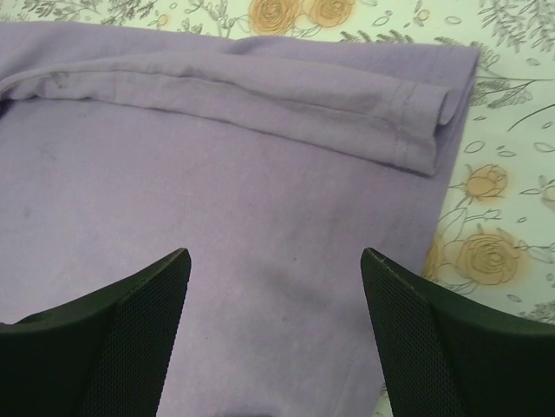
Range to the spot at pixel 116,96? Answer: About 26.7 cm
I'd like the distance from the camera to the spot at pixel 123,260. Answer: About 26.3 cm
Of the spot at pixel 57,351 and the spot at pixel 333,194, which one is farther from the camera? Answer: The spot at pixel 333,194
